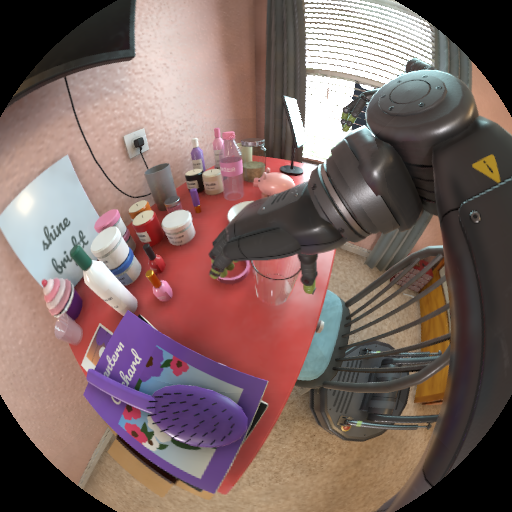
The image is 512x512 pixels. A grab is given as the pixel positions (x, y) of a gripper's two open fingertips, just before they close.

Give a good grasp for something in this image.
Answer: [[162, 237], [197, 222]]

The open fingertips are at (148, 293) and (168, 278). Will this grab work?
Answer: Yes

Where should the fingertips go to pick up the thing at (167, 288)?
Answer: [[142, 290], [173, 277]]

